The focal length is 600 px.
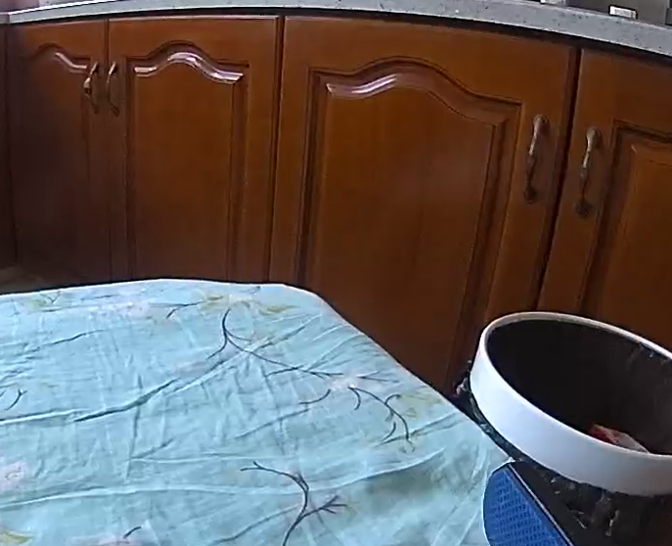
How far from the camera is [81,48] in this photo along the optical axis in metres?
1.162

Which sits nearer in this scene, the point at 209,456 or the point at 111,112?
the point at 209,456

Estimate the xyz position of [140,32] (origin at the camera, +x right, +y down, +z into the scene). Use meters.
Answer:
(-0.361, -0.468, 1.055)

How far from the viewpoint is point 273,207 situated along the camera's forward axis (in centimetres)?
99.4

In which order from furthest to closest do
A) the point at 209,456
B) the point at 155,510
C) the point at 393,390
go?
the point at 393,390 → the point at 209,456 → the point at 155,510

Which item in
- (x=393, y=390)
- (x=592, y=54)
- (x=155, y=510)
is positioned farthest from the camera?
(x=592, y=54)

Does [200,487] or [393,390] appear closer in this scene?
[200,487]

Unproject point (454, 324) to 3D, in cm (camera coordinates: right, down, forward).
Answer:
(17.2, 7.2, 86.2)

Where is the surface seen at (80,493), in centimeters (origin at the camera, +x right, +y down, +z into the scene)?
(-12.7, 11.3, 27.3)

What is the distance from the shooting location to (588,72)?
2.192 ft

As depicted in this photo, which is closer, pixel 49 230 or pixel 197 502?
pixel 197 502

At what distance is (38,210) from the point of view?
140.9 centimetres

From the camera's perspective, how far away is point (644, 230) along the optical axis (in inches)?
26.88

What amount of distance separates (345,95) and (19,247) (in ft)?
3.687

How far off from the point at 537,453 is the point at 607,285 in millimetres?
467

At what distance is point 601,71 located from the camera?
0.659 m

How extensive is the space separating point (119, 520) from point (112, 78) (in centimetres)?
107.2

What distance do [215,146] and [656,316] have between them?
0.754 m

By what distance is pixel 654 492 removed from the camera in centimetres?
30.3

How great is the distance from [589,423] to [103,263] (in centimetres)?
112.8

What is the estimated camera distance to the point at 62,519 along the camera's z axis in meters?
0.253

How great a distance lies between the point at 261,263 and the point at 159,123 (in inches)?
13.43

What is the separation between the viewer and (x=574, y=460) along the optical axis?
1.035ft
